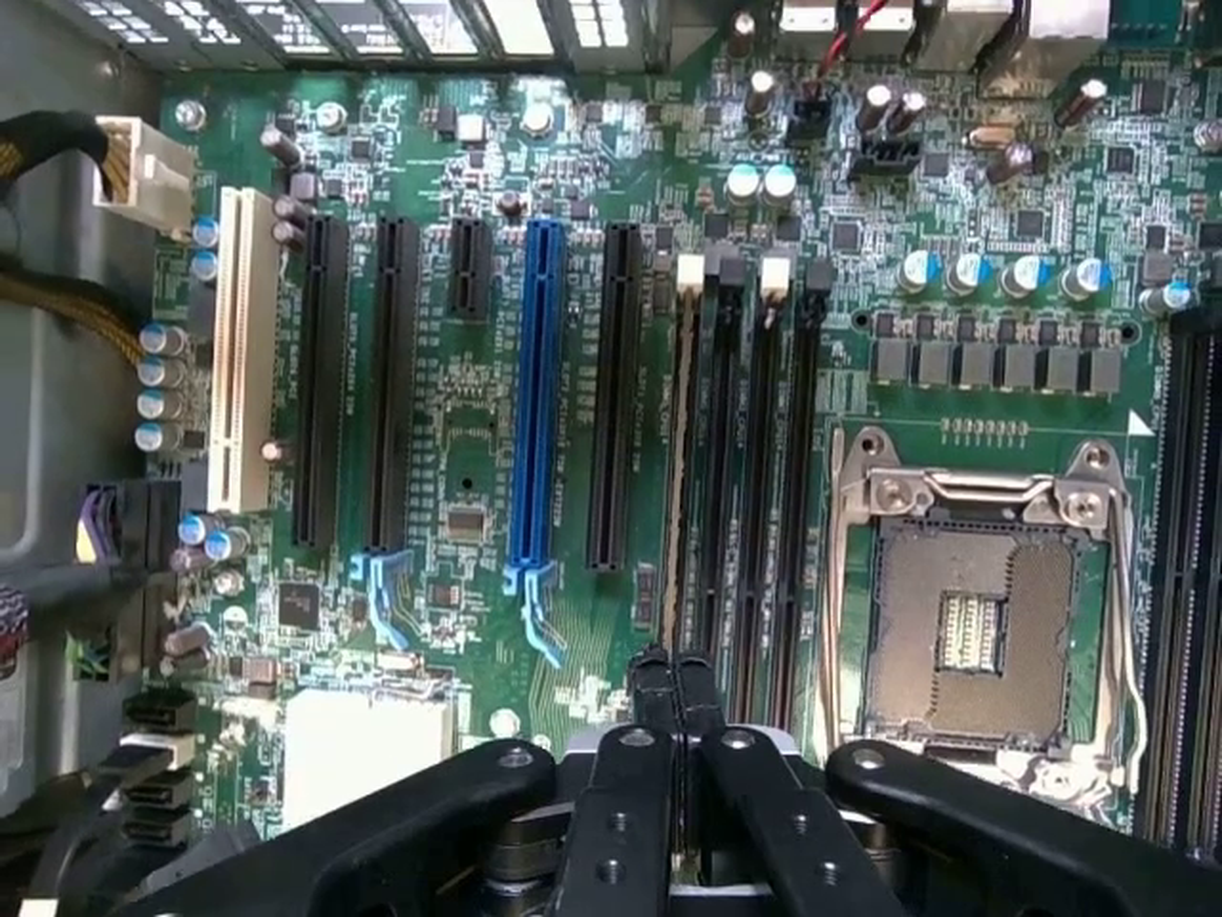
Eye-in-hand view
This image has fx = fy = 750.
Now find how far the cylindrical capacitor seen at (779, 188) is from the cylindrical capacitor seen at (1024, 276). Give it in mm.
Approx. 64 mm.
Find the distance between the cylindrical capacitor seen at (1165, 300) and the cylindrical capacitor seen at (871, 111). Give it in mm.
Approx. 85 mm.
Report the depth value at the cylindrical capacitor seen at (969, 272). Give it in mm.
Approx. 185 mm.
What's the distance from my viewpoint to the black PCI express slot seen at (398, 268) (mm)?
Approx. 198 mm.
